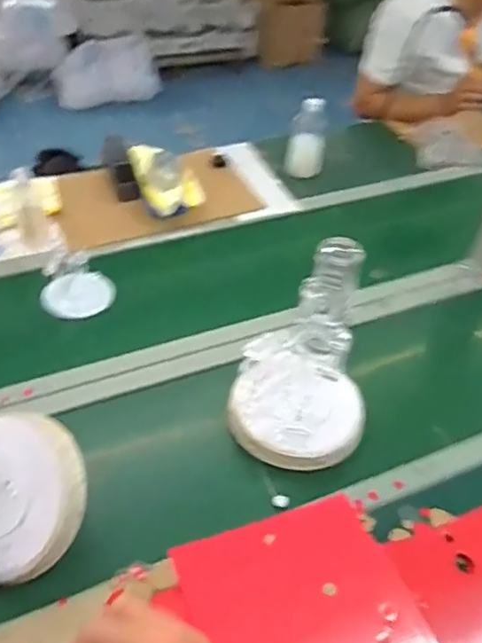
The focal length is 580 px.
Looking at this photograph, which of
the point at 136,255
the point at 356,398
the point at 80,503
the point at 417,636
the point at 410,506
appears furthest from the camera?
the point at 136,255

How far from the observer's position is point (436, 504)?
86.1 cm

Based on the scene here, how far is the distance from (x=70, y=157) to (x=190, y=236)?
2.436 ft

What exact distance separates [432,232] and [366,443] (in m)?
0.588

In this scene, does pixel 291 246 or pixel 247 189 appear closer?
pixel 291 246

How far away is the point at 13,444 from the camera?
717mm

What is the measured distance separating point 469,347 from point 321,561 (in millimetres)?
743

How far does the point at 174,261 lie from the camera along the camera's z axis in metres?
1.231

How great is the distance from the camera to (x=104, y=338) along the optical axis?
3.846 ft

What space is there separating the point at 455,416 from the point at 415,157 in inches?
32.74

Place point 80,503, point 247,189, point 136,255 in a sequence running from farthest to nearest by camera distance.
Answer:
point 247,189 > point 136,255 > point 80,503

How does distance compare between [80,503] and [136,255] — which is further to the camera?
[136,255]

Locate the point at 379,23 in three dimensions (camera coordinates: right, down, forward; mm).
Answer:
(395, -850, 1739)

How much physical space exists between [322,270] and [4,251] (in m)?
0.747

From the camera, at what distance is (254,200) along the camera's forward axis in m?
1.418

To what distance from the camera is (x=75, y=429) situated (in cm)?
92.7

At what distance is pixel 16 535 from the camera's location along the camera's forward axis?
26.54 inches

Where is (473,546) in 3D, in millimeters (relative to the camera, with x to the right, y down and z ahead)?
(318, 310, 788)

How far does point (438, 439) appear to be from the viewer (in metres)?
1.055

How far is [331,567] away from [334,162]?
1.137 m

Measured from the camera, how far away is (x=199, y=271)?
1248 mm

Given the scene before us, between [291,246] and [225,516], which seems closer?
[225,516]

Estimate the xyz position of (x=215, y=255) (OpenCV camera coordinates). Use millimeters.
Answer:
(-57, -139, 1262)
